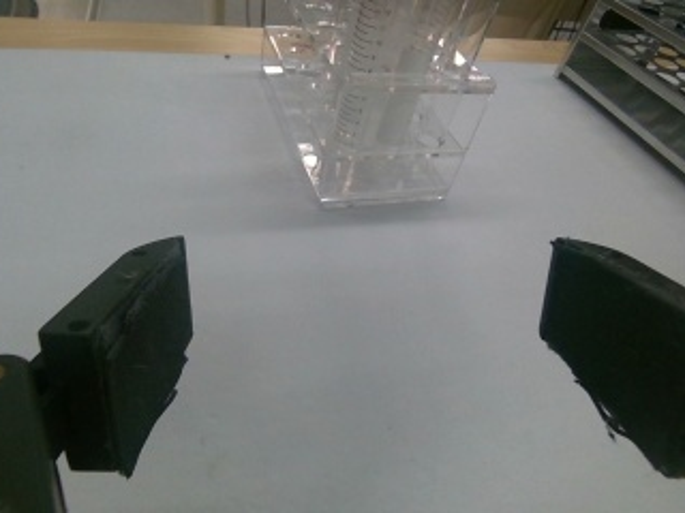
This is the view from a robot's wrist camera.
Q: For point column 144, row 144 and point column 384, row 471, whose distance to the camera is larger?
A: point column 144, row 144
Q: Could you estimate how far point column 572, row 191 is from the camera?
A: 30.9cm
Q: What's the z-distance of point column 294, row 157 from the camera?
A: 27.6cm
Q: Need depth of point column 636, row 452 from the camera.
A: 18.8cm
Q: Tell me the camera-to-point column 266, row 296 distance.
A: 20.2cm
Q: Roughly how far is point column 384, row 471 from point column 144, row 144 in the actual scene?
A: 21.1cm
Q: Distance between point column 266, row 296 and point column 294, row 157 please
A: 10.6cm
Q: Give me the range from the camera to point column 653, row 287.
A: 7.7cm
